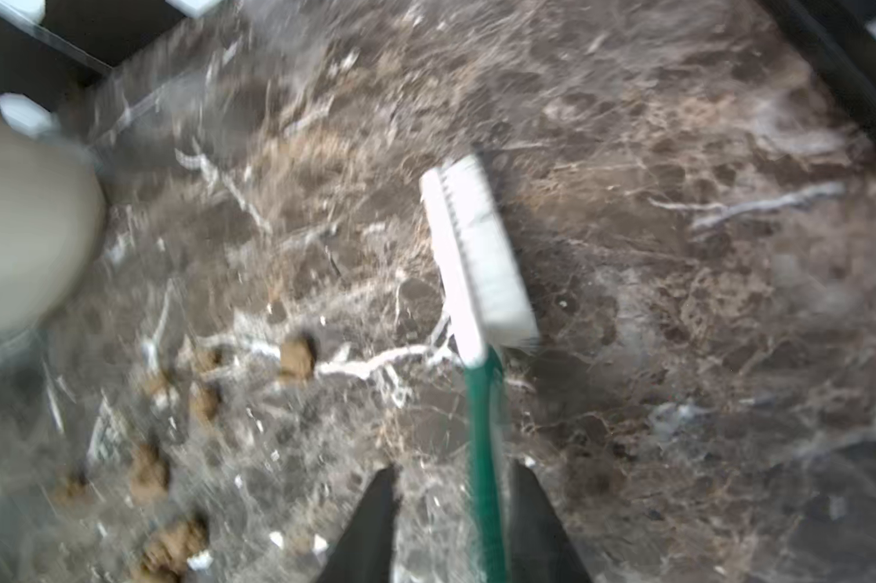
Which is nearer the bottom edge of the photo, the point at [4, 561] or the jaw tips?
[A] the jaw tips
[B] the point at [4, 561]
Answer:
B
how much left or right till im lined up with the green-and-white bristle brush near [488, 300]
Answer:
right: 0.014 meters
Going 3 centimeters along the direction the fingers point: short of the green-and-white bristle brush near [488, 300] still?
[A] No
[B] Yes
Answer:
B
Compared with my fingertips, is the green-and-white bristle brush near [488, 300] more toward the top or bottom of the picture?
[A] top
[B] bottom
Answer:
A
